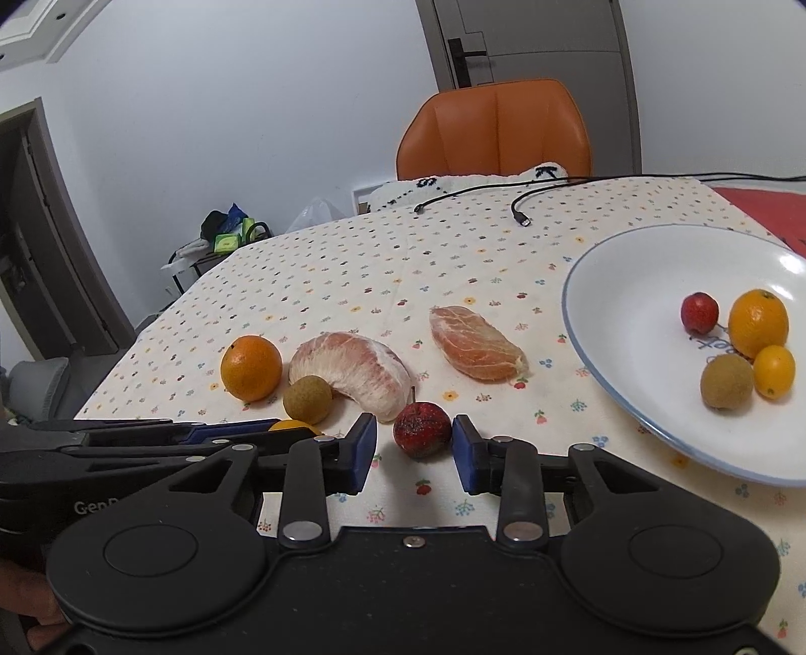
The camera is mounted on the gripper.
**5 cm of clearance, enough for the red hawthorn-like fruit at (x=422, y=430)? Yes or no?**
yes

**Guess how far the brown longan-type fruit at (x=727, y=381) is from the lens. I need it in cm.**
Maybe 12.0 cm.

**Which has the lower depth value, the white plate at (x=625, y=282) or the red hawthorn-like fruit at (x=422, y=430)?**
Should be the red hawthorn-like fruit.

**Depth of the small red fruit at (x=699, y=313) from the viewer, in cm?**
Estimated at 16.0 cm.

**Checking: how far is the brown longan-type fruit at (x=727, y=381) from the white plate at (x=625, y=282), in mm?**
I'd say 95 mm.

